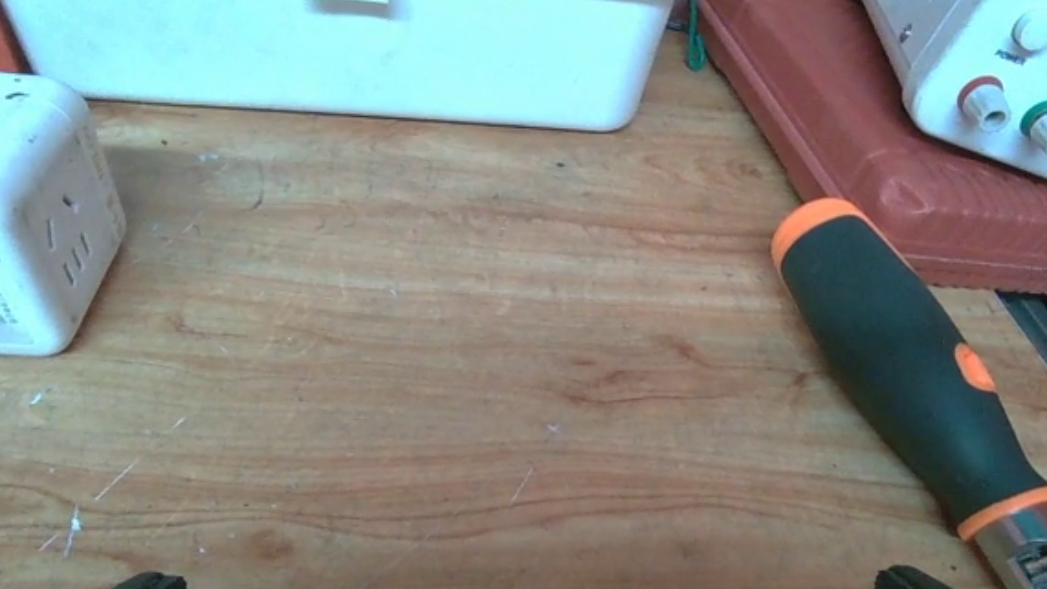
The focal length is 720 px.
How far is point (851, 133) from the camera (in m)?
0.272
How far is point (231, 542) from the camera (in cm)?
17.3
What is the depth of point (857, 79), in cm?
29.6
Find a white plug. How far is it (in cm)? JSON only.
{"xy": [33, 219], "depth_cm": 17.5}
